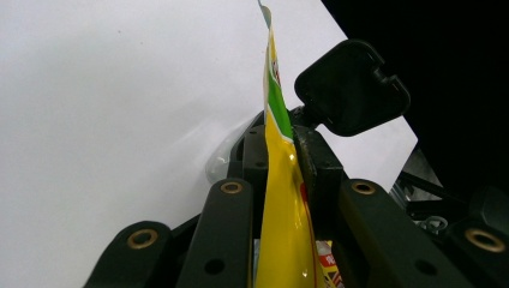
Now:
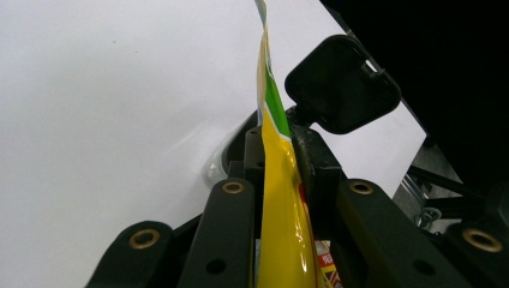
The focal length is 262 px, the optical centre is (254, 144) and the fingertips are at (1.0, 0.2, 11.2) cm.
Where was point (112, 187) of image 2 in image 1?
[114, 182]
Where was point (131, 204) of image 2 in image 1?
[133, 199]
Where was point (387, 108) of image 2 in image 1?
[395, 113]
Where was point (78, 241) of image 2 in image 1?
[79, 236]
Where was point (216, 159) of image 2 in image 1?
[220, 155]
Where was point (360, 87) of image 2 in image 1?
[371, 91]
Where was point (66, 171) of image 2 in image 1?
[67, 162]
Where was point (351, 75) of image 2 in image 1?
[363, 78]
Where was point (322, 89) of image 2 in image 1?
[332, 91]
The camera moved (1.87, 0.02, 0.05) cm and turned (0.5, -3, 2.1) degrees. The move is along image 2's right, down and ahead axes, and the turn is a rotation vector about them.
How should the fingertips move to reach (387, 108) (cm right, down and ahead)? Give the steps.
Match in image 1: (395, 113)
Lens distortion: small
With the camera's turn undone = (395, 113) rotated by (-0.5, 3, -2.1) degrees = (412, 109)
Shift in x = 412 - 387 = 25 px
Pixels from centre = 412 - 254 = 158 px
Depth = (focal length * move right - pixels from centre * move ahead) / shift = (262 * 1.87 - 158 * 0.05) / 25 = (489.94 - 7.9) / 25 = 482.04 / 25 = 19.3 cm
Right of the camera = (x - centre x) * depth / focal length = (387 - 254) * 19.3 / 262 = 9.8 cm
Down from the camera = (y - centre y) * depth / focal length = (108 - 144) * 19.3 / 262 = -2.7 cm
From the fingertips = (right, down, depth) - fingertips = (9.8, -2.7, 19.3) - (1.0, 0.2, 11.2) = (8.8, -2.9, 8.1) cm
Between the fingers? no
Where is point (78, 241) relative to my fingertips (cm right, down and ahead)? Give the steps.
Match in image 1: (79, 236)
Lens distortion: small
With the camera's turn undone = (79, 236) rotated by (-0.5, 3, -2.1) degrees = (101, 241)
Shift in x = 101 - 78 = 23 px
Pixels from centre = 101 - 254 = -153 px
Depth = (focal length * move right - pixels from centre * move ahead) / shift = (262 * 1.87 - (-153) * 0.05) / 23 = (489.94 - (-7.65)) / 23 = 497.59 / 23 = 21.6 cm
Right of the camera ~ -14.7 cm
Down from the camera ~ 8.2 cm
From the fingertips = (right, down, depth) - fingertips = (-14.7, 8.2, 21.6) - (1.0, 0.2, 11.2) = (-15.7, 8.0, 10.4) cm
Between the fingers? no
